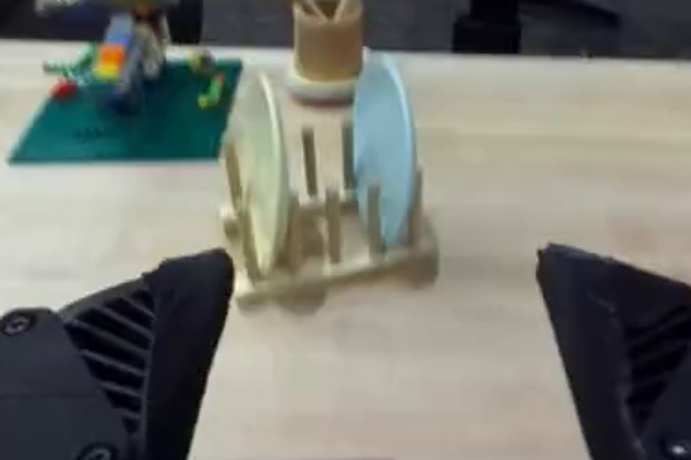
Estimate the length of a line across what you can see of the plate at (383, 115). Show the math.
Physical size ≈ 11.0 cm
Edges: (384, 56), (384, 242)
Apparent size = 242 - 56 = 186 px
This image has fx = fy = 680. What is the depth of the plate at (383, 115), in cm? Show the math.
Depth = focal length × physical size / apparent size = 680 × 11.0 / 186 = 40.2 cm
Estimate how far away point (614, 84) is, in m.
0.614
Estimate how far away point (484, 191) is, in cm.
49.5
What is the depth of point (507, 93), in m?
0.602
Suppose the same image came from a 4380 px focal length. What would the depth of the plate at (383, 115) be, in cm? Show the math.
Depth = focal length × physical size / apparent size = 4380 × 11.0 / 186 = 259.0 cm
